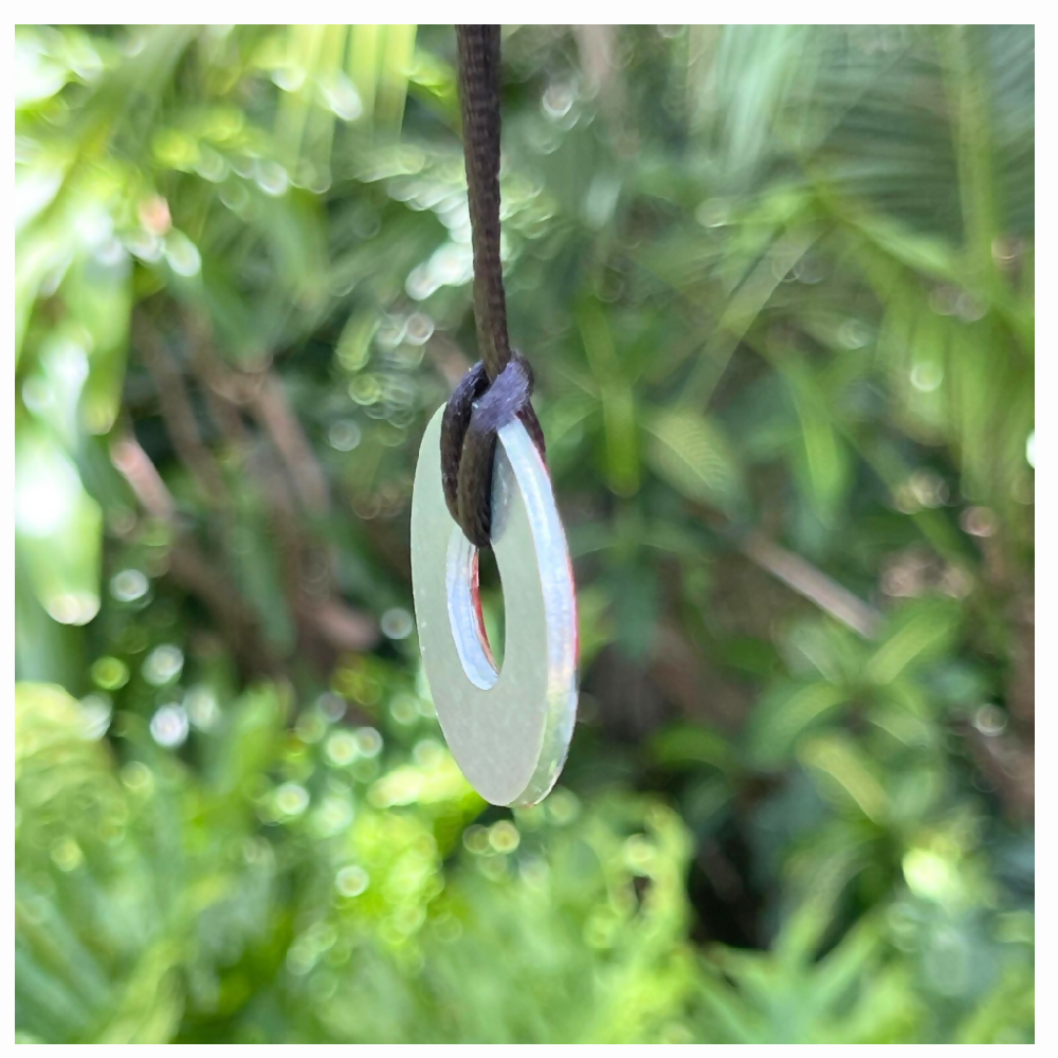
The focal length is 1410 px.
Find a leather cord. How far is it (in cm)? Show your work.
Location: (495, 364)
Endpoints: (482, 25), (482, 546)
Size in the image = 546 − 25 = 521 px
Real size ≈ 3.9 cm
Depth = focal length × real size ÷ size in the image = 1410 × 3.9 ÷ 521 = 10.6 cm
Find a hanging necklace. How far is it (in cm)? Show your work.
Location: (491, 512)
Endpoints: (470, 25), (507, 803)
Size in the image = √((507 − 470)² + (803 − 25)²) = 779 px
Real size ≈ 5.8 cm
Depth = focal length × real size ÷ size in the image = 1410 × 5.8 ÷ 779 = 10.5 cm
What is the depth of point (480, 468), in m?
0.104
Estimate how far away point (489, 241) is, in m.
0.105
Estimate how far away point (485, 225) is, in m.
0.105
